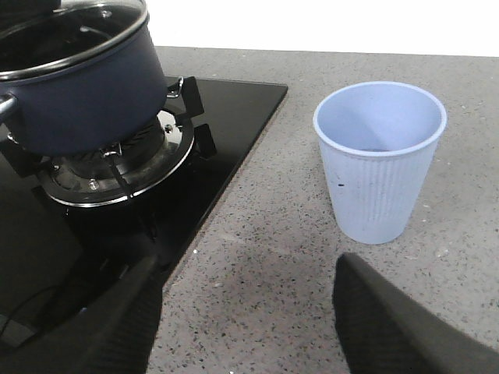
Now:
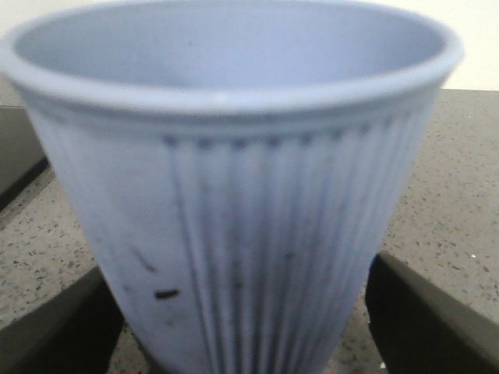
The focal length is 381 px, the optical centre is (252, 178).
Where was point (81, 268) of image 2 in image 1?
[294, 172]
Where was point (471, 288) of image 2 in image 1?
[483, 196]
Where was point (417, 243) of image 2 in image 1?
[465, 173]
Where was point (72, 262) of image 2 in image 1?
[289, 169]
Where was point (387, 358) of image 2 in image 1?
on the gripper
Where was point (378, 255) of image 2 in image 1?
on the gripper
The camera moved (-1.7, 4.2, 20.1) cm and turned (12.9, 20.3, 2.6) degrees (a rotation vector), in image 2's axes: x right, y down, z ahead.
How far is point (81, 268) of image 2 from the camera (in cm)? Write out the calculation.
Same point in image 1: (294, 172)
Lens distortion: small
Without the rotation = (294, 172) rotated by (-12.9, -20.3, -2.6) degrees = (158, 262)
Shift in x = 158 - 81 = 77 px
Pixels from centre = 158 - 252 = -94 px
Depth = (focal length * move right - pixels from centre * move ahead) / shift = (381 * (-1.7) - (-94) * 20.1) / 77 = (-647.7 - (-1889.4)) / 77 = 1241.7 / 77 = 16.1 cm
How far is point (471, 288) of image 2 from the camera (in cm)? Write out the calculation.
Same point in image 1: (483, 196)
Lens distortion: small
Without the rotation = (483, 196) rotated by (-12.9, -20.3, -2.6) degrees = (332, 270)
Shift in x = 332 - 471 = -139 px
Pixels from centre = 332 - 252 = 80 px
Depth = (focal length * move right - pixels from centre * move ahead) / shift = (381 * (-1.7) - 80 * 20.1) / (-139) = (-647.7 - 1608) / (-139) = -2255.7 / (-139) = 16.2 cm
